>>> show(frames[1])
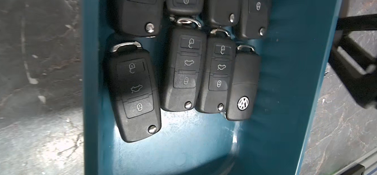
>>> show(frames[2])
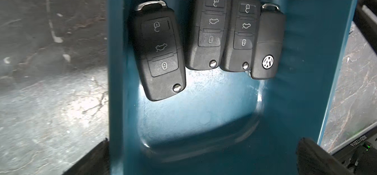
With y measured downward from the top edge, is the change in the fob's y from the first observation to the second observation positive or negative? negative
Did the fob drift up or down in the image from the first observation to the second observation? up
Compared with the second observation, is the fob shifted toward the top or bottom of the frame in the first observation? bottom
